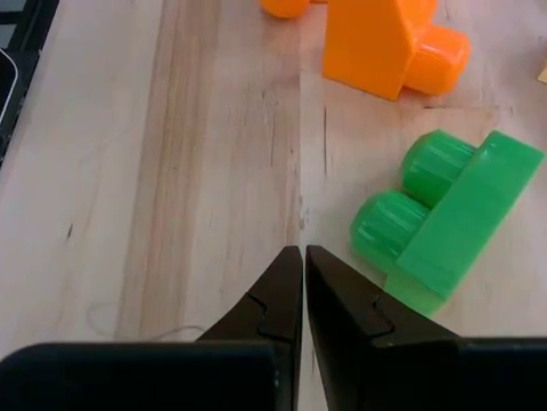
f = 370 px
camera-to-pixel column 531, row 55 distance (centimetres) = 17.7
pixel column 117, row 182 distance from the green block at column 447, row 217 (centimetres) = 13.5
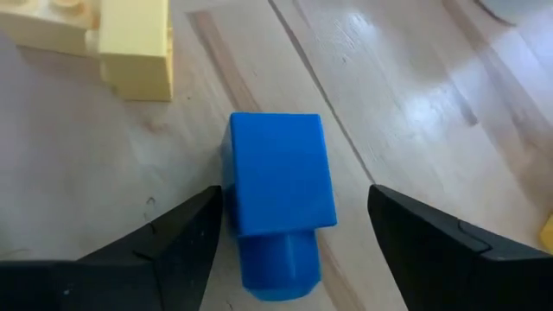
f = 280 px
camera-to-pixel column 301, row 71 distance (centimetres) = 13.2
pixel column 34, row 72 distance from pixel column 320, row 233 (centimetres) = 12.2
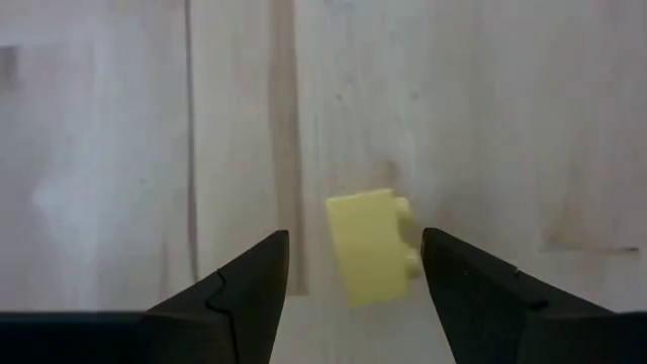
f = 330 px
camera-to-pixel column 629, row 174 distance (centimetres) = 11.6
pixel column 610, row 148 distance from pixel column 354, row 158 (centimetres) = 9.2
